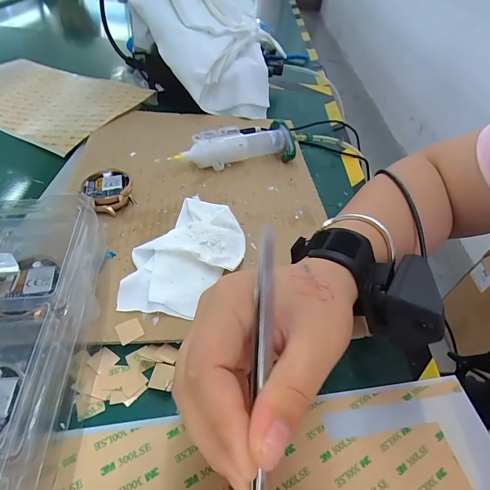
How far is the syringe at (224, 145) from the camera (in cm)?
36.3
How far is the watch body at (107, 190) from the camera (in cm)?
29.9
